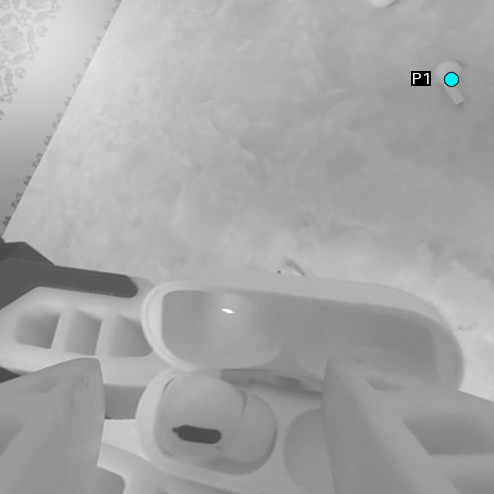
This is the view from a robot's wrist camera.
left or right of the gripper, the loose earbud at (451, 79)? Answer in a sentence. The loose earbud at (451, 79) is positioned to the gripper's right.
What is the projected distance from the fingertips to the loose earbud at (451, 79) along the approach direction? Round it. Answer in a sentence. Along the gripper's pointing direction, the loose earbud at (451, 79) lies ahead of the fingertips by 28 cm.
